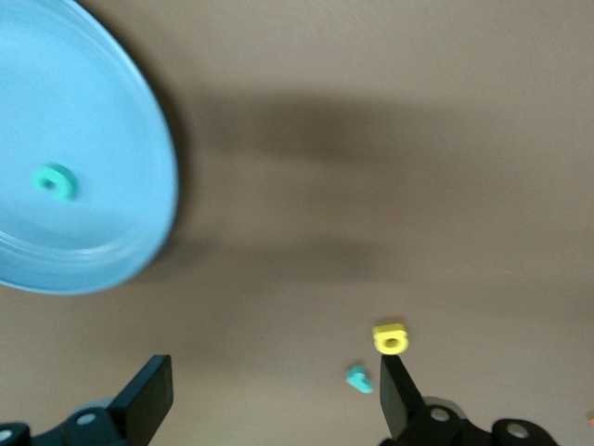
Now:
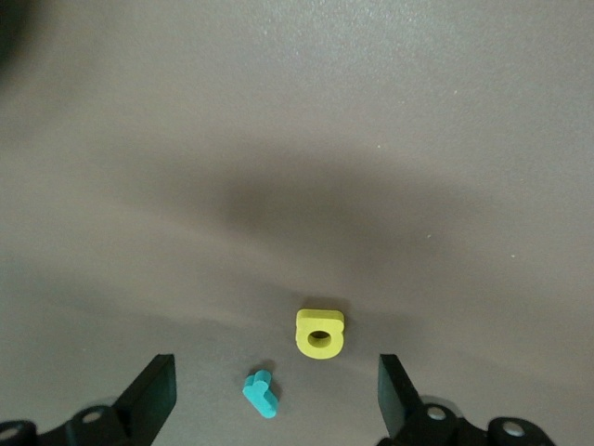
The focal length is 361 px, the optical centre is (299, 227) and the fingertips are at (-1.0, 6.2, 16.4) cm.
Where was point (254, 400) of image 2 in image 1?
[356, 384]
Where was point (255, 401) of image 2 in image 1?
[356, 385]
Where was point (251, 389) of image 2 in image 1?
[352, 378]
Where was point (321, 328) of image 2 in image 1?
[390, 336]
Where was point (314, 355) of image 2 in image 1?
[389, 352]
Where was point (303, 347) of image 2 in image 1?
[380, 349]
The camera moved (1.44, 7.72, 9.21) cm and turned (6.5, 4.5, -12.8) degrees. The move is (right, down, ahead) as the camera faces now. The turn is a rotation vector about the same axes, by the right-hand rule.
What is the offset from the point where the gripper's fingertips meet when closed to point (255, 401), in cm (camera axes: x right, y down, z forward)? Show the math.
In image 1: (356, 385)
Lens distortion: small
With the camera's turn undone = (356, 385) rotated by (-6.5, -4.5, 12.8) degrees = (287, 441)
Shift in y = 441 - 401 = 40 px
Pixels from centre = 441 - 227 = 214 px
Depth = (focal length * move down - pixels from centre * move ahead) / shift = (361 * 7.72 - 214 * 9.21) / 40 = (2786.92 - 1970.94) / 40 = 815.98 / 40 = 20.4 cm
Right of the camera = (x - centre x) * depth / focal length = (255 - 299) * 20.4 / 361 = -2.5 cm
Down from the camera = (y - centre y) * depth / focal length = (401 - 227) * 20.4 / 361 = 9.8 cm
From the fingertips = (right, down, depth) - fingertips = (-2.5, 9.8, 20.4) - (-1.0, 6.2, 16.4) = (-1.5, 3.6, 4.0) cm
Would the fingertips close on that exact spot? no
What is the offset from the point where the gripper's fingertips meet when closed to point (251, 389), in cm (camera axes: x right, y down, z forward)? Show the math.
In image 1: (352, 378)
Lens distortion: small
With the camera's turn undone = (352, 378) rotated by (-6.5, -4.5, 12.8) degrees = (285, 433)
Shift in y = 433 - 389 = 44 px
Pixels from centre = 433 - 227 = 206 px
Depth = (focal length * move down - pixels from centre * move ahead) / shift = (361 * 7.72 - 206 * 9.21) / 44 = (2786.92 - 1897.26) / 44 = 889.66 / 44 = 20.2 cm
Right of the camera = (x - centre x) * depth / focal length = (251 - 299) * 20.2 / 361 = -2.7 cm
Down from the camera = (y - centre y) * depth / focal length = (389 - 227) * 20.2 / 361 = 9.1 cm
From the fingertips = (right, down, depth) - fingertips = (-2.7, 9.1, 20.2) - (-1.0, 6.2, 16.4) = (-1.7, 2.9, 3.8) cm
Would the fingertips close on that exact spot? no
